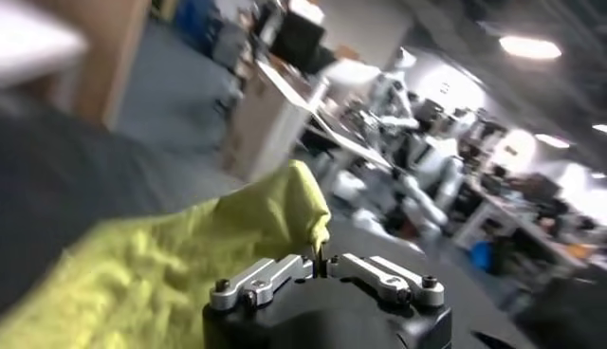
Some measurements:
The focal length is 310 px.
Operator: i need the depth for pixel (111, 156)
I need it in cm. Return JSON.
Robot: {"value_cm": 38.3}
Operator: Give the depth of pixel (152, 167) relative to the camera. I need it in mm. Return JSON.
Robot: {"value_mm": 413}
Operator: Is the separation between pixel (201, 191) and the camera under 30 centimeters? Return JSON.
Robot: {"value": false}
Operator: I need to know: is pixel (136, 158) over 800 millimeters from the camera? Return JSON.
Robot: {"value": false}
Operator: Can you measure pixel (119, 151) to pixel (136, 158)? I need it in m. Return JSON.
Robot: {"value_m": 0.022}
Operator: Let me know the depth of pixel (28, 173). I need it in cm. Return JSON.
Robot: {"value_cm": 29.9}
